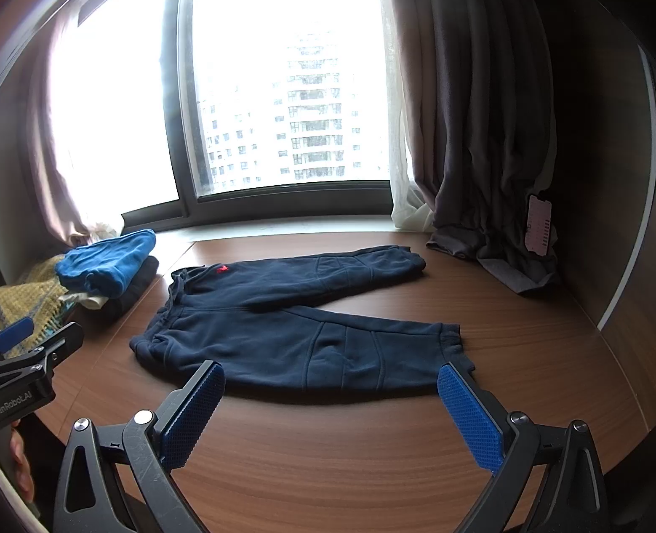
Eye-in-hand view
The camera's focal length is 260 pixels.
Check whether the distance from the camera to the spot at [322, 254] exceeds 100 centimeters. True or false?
false
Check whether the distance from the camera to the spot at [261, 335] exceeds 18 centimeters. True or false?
true
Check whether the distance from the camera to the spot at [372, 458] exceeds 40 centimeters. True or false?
false
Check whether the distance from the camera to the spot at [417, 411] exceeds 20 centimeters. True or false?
true
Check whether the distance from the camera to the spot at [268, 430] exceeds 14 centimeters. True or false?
true
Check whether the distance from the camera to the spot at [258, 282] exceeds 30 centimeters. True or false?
true
